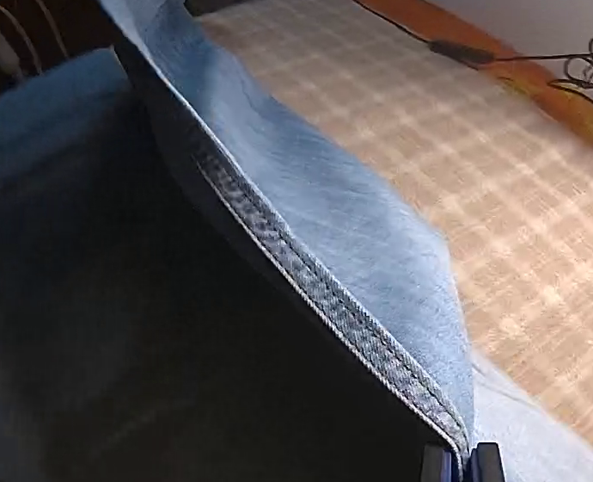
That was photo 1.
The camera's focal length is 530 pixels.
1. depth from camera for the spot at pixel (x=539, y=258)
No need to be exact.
13 inches
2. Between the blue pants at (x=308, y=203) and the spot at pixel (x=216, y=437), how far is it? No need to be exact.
5 inches
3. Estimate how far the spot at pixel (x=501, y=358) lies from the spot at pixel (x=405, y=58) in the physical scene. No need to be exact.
14 inches
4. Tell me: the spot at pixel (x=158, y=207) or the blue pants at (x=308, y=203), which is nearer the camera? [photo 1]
The blue pants at (x=308, y=203)
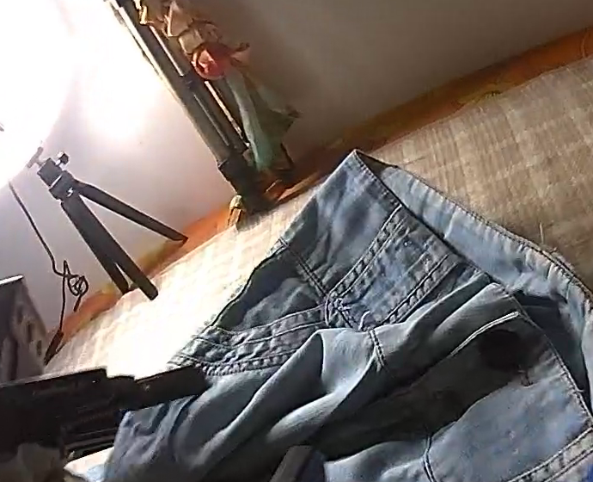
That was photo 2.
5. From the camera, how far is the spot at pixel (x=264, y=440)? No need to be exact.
11 inches
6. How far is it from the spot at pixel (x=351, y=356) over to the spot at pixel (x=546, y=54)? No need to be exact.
14 inches
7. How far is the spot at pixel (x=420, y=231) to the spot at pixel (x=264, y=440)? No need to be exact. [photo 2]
6 inches
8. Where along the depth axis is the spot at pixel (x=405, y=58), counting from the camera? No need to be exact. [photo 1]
20 inches
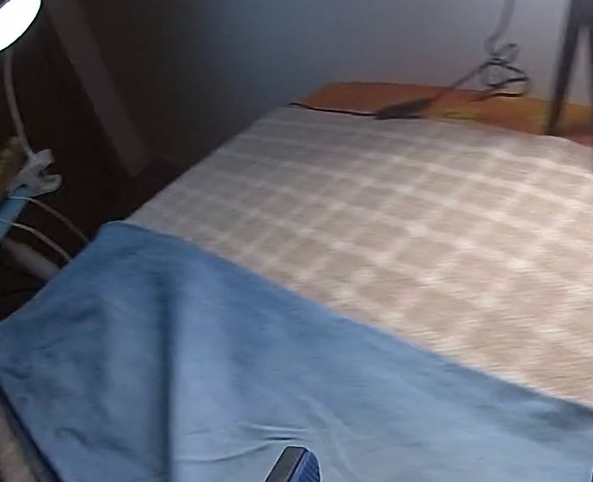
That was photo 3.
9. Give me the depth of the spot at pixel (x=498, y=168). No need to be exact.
17 inches
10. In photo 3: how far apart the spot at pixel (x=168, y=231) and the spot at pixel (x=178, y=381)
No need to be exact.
10 inches
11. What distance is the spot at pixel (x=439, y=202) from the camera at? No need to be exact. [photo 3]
16 inches
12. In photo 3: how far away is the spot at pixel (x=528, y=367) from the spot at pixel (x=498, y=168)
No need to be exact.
8 inches
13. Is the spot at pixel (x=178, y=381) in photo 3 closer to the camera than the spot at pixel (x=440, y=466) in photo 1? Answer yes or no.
No
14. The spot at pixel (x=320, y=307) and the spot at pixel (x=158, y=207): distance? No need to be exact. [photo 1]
9 inches
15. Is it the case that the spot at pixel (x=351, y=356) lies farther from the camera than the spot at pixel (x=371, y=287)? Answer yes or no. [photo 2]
No
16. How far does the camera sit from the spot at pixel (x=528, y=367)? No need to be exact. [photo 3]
10 inches
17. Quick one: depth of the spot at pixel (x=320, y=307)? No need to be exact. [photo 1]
5 inches
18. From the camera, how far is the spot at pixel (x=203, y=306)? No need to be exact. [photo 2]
19 inches
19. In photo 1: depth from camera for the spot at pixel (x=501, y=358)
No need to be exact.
11 inches
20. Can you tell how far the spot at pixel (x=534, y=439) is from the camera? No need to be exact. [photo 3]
9 inches
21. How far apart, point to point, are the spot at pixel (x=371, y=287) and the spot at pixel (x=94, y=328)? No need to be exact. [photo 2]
17 inches
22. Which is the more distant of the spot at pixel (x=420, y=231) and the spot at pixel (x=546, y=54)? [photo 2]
The spot at pixel (x=546, y=54)
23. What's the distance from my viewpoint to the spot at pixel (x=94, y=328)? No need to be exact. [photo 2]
25 inches
